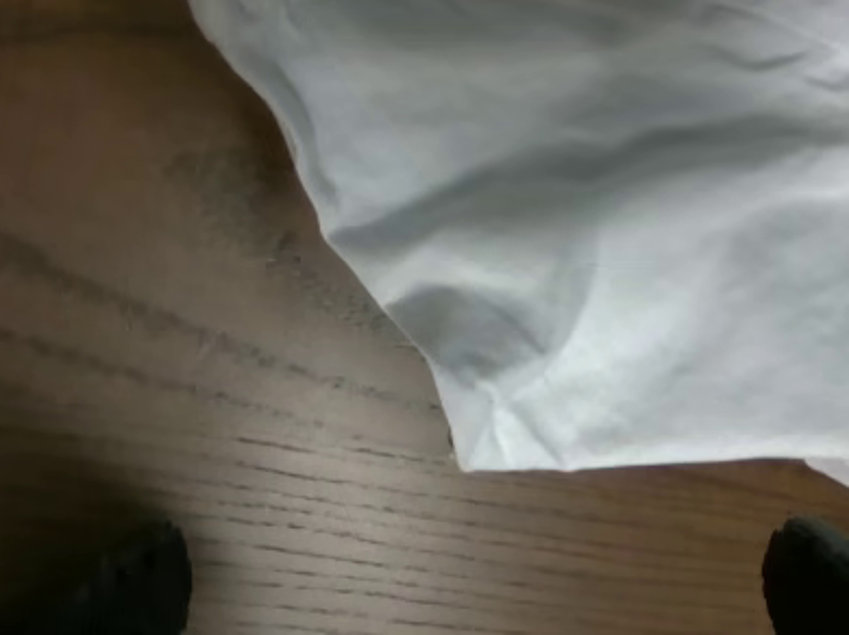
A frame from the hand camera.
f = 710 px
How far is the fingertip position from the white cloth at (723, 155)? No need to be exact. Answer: Around 13 cm, I'd say.
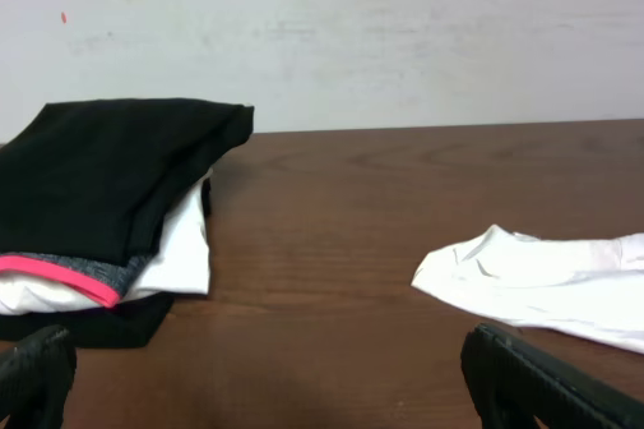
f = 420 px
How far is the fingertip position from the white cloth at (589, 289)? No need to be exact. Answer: Around 33 cm, I'd say.
